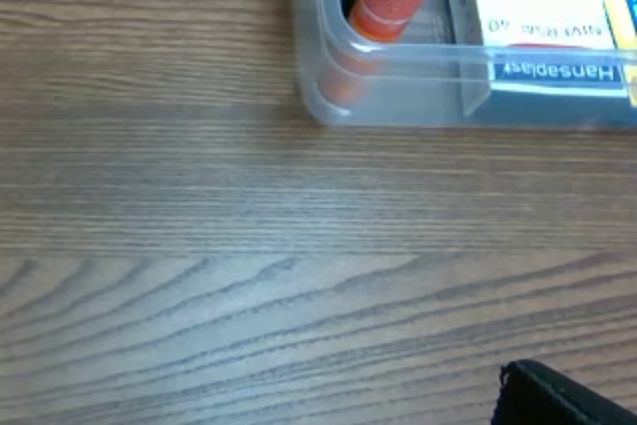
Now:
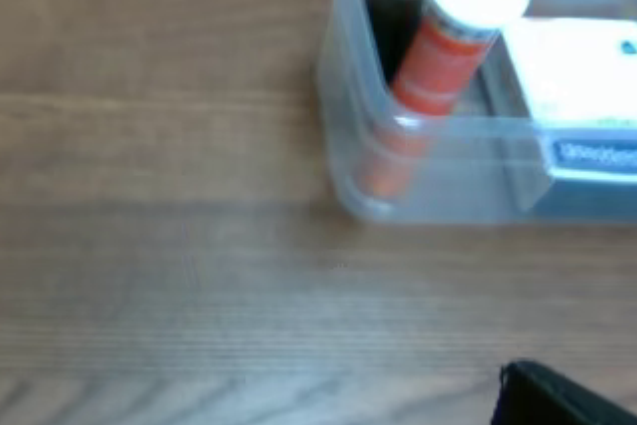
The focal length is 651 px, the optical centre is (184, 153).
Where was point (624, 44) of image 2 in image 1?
out of view
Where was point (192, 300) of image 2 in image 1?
[172, 191]
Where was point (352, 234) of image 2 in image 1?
[314, 133]
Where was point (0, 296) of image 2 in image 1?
[6, 188]
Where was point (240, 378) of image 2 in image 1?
[212, 256]
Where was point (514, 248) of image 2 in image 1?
[455, 148]
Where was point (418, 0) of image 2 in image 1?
out of view
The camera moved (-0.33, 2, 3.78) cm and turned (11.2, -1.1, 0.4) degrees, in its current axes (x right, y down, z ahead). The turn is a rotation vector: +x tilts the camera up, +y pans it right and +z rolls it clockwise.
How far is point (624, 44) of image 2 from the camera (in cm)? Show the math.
Match in image 1: out of view, so can't triangulate
Estimated depth ≈ 34.8 cm
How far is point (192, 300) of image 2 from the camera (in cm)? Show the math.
Match in image 1: (172, 191)
Lens distortion: small
Corrected for the turn = (172, 191) rotated by (-11.2, 1.1, -0.4) degrees = (185, 322)
Parallax in y = 322 - 300 = 22 px
Pixels from centre = 322 - 153 = 169 px
Depth = (focal length · move down - pixels from centre · move ahead) / parallax = (651 · 2 - 169 · 3.78) / 22 = (1302 - 638.82) / 22 = 663.18 / 22 = 30.1 cm
